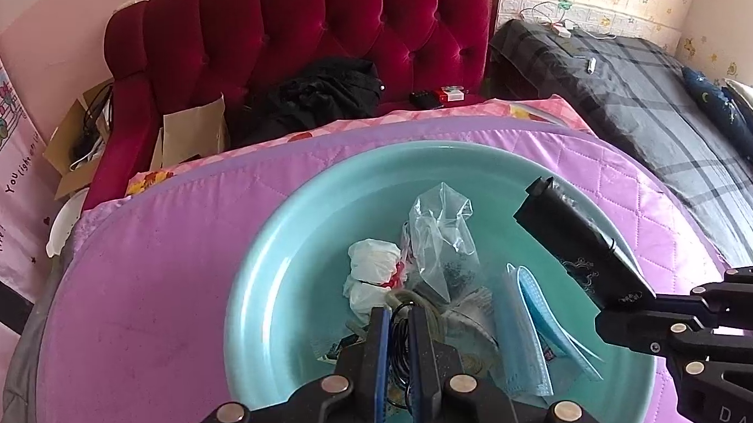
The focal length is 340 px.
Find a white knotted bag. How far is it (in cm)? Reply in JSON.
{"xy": [371, 274], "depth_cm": 24.3}
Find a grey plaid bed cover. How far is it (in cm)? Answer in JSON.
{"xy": [648, 110], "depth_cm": 87.9}
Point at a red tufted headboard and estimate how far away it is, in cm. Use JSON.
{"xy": [319, 16], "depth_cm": 82.2}
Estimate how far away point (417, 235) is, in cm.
22.8
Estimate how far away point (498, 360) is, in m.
0.216
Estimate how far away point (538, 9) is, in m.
1.074
